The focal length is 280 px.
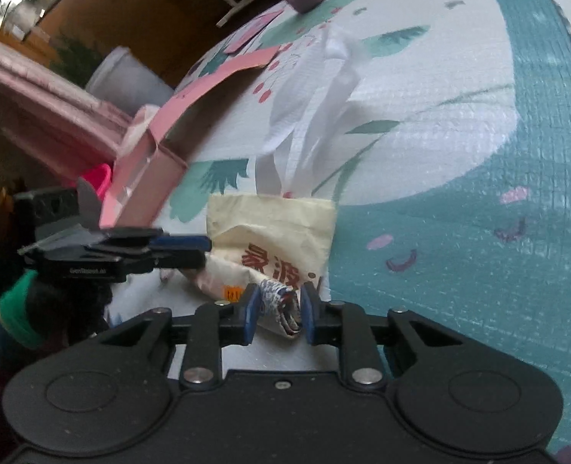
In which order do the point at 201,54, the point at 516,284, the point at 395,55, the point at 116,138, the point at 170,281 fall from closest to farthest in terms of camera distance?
the point at 516,284 → the point at 395,55 → the point at 170,281 → the point at 116,138 → the point at 201,54

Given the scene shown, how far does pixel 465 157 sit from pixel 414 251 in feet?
0.206

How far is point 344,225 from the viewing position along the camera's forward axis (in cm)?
17.5

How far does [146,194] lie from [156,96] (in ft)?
3.020

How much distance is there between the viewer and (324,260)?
16.9 cm

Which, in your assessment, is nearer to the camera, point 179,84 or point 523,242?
point 523,242

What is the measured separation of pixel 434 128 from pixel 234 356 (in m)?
0.204

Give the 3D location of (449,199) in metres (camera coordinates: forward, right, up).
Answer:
(0.133, 0.087, 0.017)

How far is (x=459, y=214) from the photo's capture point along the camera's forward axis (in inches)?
4.95

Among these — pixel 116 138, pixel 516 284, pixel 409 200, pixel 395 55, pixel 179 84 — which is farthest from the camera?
pixel 179 84

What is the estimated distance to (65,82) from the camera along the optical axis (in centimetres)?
70.0

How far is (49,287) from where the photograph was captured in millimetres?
179

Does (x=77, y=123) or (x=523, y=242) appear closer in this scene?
(x=523, y=242)

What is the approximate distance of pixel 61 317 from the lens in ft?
0.608

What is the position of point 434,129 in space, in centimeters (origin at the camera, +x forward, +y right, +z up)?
(15.6, 9.5, 6.5)

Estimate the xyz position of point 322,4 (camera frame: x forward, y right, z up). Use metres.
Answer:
(0.417, 0.073, 0.437)

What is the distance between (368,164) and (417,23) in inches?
7.40

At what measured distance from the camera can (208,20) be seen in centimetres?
132.3

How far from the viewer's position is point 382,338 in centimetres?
8.8

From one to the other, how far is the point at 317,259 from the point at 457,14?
0.271 m

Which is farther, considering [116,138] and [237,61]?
[116,138]

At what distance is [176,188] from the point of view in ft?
1.369

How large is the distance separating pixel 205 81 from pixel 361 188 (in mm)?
431
